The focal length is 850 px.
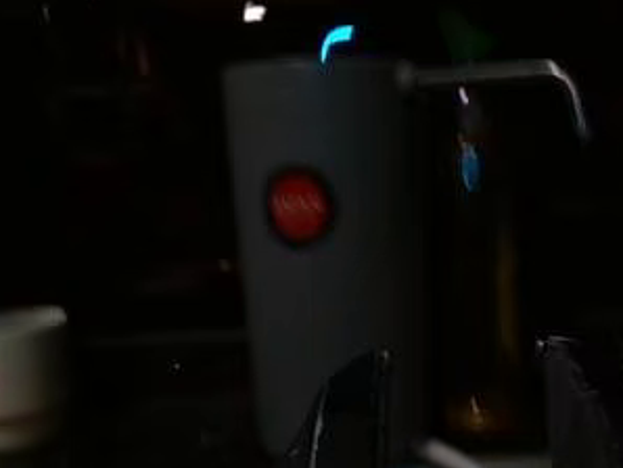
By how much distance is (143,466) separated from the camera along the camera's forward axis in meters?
0.55

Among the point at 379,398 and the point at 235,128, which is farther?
the point at 235,128

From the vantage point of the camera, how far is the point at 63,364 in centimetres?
61.5

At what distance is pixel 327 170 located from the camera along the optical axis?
49.0 cm

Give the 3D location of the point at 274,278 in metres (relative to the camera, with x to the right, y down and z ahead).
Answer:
(-0.020, 0.027, 0.510)

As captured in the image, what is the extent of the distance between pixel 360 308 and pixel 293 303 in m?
0.04

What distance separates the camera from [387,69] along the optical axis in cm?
49.0

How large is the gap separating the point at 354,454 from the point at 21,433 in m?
0.56

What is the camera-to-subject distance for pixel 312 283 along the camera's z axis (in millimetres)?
503

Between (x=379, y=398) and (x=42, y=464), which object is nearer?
(x=379, y=398)

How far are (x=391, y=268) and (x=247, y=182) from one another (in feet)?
0.33

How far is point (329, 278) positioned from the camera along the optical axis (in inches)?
19.76

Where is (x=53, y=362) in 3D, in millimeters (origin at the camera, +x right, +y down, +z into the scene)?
(-175, 88, 601)

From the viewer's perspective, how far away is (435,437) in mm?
571

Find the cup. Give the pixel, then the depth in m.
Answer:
(3,377), 0.578 m

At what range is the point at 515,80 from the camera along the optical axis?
45.1cm

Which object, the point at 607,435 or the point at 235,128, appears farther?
the point at 235,128

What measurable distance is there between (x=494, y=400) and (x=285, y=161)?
225mm
